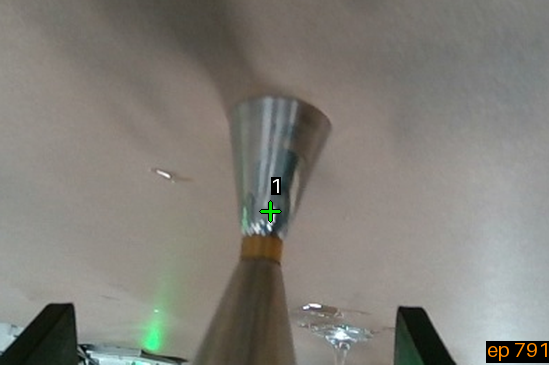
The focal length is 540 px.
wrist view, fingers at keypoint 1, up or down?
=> Up.
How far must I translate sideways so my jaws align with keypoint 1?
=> 0.010 m right.
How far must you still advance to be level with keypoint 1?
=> 0.027 m.
